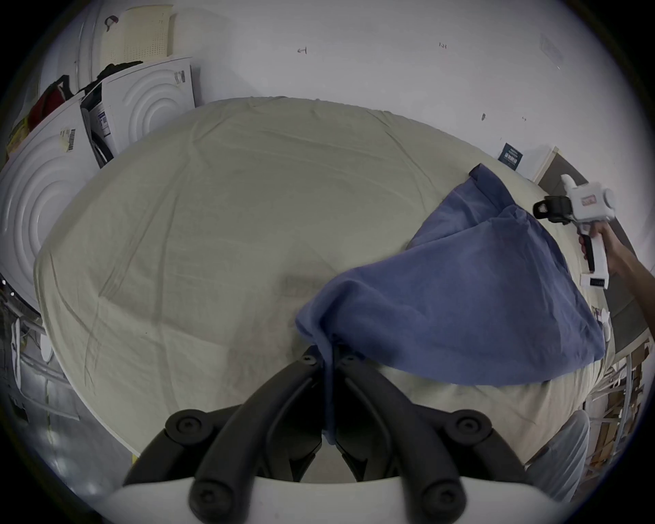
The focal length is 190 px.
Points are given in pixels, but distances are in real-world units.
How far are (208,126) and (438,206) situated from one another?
0.56 meters

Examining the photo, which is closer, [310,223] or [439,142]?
[310,223]

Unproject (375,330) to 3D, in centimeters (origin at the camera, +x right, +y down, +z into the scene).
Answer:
(3.3, 4.6, 12.5)

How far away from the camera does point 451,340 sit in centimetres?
13.7

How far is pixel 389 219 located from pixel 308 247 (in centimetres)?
9.9

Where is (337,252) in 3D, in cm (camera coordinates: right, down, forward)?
(0.9, -0.9, 17.4)

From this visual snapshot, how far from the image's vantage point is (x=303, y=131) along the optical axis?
1.125 ft

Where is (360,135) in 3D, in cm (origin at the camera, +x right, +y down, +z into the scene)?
(7.2, -27.7, 36.2)

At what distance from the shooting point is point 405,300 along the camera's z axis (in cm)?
15.0

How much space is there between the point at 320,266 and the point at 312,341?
6.5cm

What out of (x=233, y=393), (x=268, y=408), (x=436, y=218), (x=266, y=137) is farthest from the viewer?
(x=266, y=137)

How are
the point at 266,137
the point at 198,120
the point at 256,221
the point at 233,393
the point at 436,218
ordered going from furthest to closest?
the point at 198,120 > the point at 266,137 > the point at 436,218 > the point at 256,221 > the point at 233,393

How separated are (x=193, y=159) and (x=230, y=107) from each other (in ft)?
1.54

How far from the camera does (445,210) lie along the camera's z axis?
0.23 m

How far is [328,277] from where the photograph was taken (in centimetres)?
15.8

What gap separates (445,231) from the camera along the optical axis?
203mm

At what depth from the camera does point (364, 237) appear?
18.7cm

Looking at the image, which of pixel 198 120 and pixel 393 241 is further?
pixel 198 120

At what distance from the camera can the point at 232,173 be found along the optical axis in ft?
0.76

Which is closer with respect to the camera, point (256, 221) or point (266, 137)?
point (256, 221)

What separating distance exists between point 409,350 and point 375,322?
3.6 centimetres

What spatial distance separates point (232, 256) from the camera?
0.523ft

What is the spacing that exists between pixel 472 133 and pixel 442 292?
3.783ft
